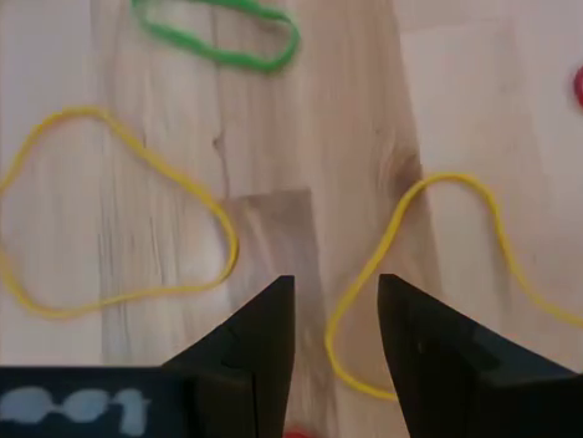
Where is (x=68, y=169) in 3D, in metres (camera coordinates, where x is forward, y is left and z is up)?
(0.170, 0.093, 0.020)

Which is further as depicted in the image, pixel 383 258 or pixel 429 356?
pixel 383 258

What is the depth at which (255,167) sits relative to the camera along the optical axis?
161 mm

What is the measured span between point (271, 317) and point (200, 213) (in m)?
0.091

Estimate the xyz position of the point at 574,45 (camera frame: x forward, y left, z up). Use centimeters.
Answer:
(15.5, -11.2, 6.9)

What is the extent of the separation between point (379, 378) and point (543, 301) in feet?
0.215

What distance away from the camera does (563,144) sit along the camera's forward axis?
0.149 m

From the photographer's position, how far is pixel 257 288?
0.503ft

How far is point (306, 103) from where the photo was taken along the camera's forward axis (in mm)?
163

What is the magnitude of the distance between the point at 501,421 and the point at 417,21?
15.7 cm

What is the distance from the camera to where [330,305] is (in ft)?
0.490

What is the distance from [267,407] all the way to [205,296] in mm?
94

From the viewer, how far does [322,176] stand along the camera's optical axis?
15.8cm

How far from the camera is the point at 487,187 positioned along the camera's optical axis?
15.0cm

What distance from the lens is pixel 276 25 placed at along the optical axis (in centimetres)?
17.0

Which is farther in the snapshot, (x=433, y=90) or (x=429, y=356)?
(x=433, y=90)

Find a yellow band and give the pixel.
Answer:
(464,269)
